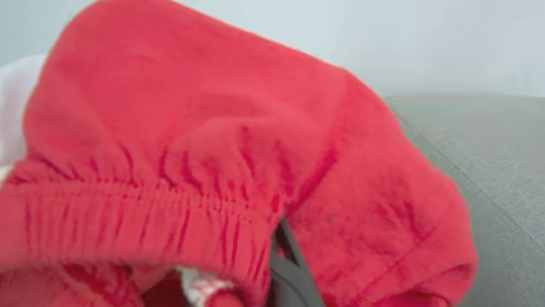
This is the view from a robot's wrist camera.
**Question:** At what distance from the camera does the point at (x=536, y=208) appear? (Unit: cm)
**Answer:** 38.1 centimetres

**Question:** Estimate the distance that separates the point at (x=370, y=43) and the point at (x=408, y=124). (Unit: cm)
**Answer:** 33.2 centimetres

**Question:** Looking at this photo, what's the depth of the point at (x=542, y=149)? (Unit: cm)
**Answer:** 46.3 centimetres

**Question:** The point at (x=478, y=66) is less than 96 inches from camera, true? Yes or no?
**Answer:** yes

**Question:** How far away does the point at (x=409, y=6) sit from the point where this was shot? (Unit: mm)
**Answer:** 724 millimetres

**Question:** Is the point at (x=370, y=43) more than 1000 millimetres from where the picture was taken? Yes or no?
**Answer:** no

